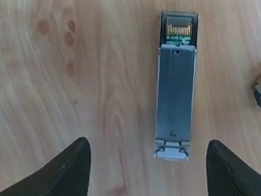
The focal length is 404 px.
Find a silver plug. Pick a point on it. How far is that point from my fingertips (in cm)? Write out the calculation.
Where the fingertips would meet: pixel (148, 155), depth ≈ 14.9 cm
Silver plug: pixel (176, 85), depth ≈ 14.6 cm
Forward = object depth - fingertip depth = 14.6 - 14.9 = -0.3 cm
Right of the fingertips ≈ 1.0 cm
Down from the fingertips ≈ -2.6 cm
Straight-line distance = √(forward² + right² + down²) = √((-0.3)² + 1.0² + (-2.6)²) = 2.8 cm
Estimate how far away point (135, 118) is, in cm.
16.3
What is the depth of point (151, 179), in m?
0.174
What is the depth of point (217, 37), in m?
0.147
